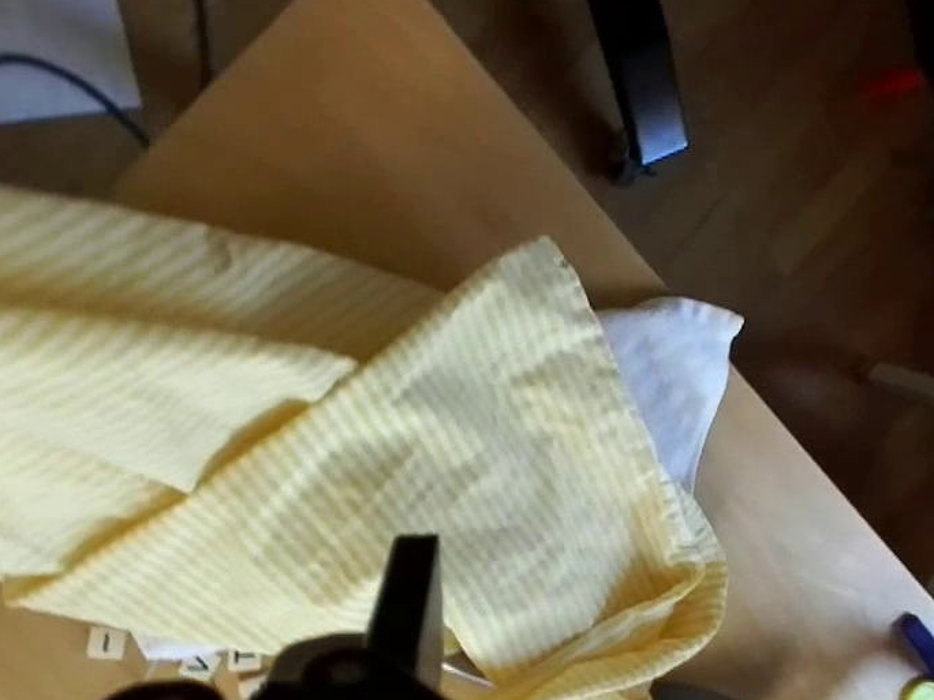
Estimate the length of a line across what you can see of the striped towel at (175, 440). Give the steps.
Actual size ~ 19.8 cm
Edge pixels: (128, 627), (228, 233)
Size in the image = sqrt((228 - 128)**2 + (627 - 233)**2) = 406 px
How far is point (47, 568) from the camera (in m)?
0.47
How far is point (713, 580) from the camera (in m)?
0.58
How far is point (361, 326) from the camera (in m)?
0.51
